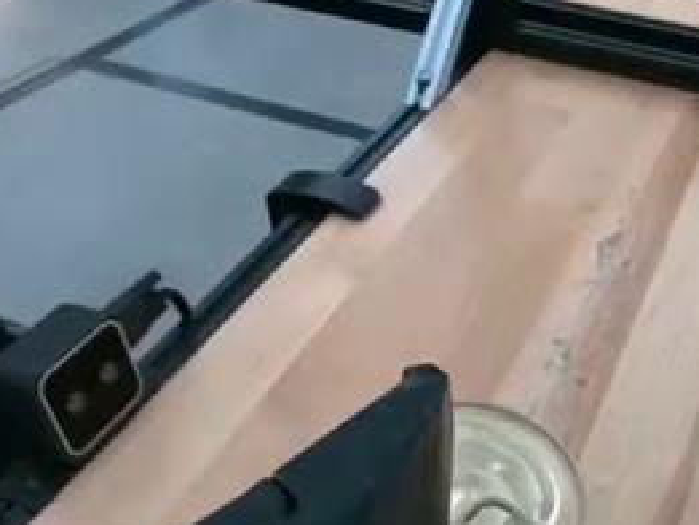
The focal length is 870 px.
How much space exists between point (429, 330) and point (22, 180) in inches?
74.17

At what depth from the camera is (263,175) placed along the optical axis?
2.085 metres

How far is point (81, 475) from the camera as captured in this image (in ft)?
1.208

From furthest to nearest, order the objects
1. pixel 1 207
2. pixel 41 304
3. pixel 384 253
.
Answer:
pixel 1 207 → pixel 41 304 → pixel 384 253

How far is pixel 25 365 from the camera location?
346 mm

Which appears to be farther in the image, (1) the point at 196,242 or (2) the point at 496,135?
(1) the point at 196,242

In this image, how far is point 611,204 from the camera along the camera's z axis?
19.18 inches

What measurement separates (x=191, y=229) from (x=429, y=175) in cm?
146.7

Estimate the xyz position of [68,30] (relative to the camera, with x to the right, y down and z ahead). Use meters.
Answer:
(-0.809, -0.686, 2.768)

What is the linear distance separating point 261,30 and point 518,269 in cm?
240.0

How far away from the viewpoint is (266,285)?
453mm

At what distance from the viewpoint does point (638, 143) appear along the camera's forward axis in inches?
21.19

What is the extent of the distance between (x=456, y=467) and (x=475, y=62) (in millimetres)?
405

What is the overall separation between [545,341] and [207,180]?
1.739 metres

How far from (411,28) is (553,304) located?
0.336 metres

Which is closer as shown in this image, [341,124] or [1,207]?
[1,207]

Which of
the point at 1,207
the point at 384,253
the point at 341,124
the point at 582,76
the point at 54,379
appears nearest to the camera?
the point at 54,379

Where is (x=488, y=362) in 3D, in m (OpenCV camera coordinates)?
(0.065, 0.047, 0.397)

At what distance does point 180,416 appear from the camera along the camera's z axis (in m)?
0.389

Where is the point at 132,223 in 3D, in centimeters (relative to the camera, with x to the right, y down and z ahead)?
(-44.6, -8.3, 196.8)

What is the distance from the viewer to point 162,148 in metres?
2.212

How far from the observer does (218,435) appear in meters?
0.378

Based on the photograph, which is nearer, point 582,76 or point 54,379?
point 54,379
